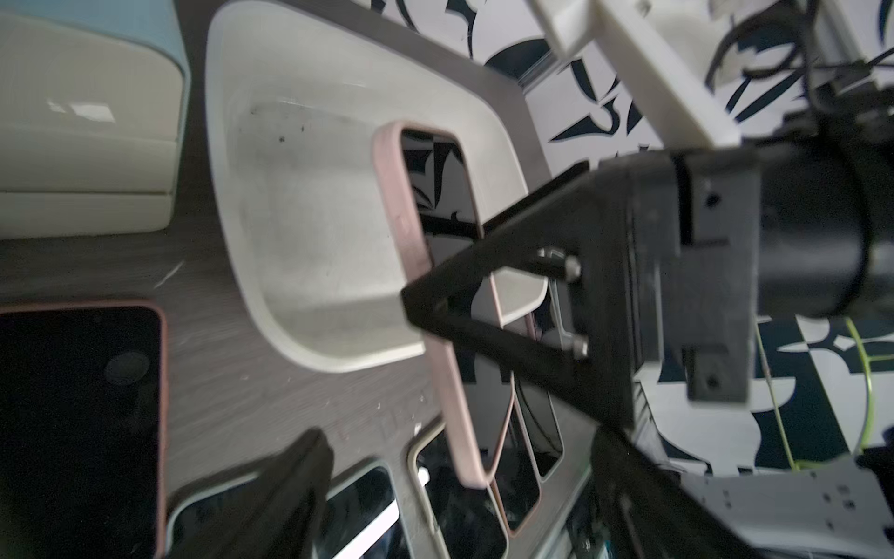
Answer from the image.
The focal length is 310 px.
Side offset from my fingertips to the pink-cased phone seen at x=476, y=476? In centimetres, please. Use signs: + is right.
0.9

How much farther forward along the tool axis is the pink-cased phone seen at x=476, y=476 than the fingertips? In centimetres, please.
1.9

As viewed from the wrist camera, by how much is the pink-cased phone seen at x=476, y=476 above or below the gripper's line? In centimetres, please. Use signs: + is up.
-4.4

